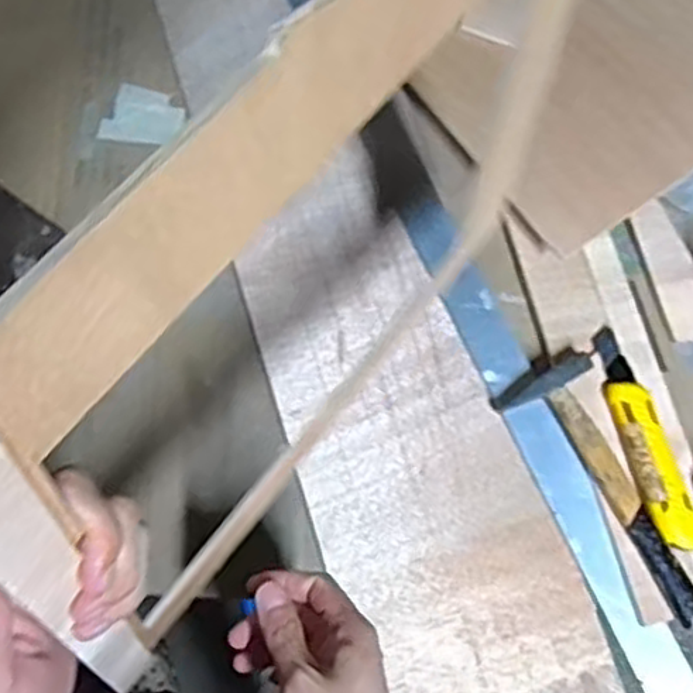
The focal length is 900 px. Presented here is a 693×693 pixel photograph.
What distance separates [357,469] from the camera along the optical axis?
0.682m

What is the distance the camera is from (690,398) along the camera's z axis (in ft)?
2.367

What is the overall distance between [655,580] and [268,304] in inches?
13.80

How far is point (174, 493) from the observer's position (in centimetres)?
67.3

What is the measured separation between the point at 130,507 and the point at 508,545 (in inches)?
15.59

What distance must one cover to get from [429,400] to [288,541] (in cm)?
15.3

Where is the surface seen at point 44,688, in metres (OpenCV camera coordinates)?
(-0.115, 0.129, 0.330)

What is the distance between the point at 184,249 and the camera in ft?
0.866

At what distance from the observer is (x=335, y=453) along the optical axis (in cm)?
68.2

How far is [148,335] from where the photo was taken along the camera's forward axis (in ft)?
0.907

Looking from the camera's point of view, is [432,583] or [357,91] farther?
[432,583]

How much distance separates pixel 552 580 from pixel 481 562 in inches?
2.06

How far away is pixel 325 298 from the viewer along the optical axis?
715mm

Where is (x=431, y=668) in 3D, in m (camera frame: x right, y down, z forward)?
(0.059, 0.232, 0.650)

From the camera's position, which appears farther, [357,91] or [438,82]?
[438,82]

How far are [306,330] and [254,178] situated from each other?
1.416 feet

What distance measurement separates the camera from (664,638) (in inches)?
25.97

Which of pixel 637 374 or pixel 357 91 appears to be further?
pixel 637 374

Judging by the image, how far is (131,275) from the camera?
0.248 m

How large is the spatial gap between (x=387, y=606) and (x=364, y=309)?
0.226 m

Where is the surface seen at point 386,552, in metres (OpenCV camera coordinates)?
(0.028, 0.153, 0.669)
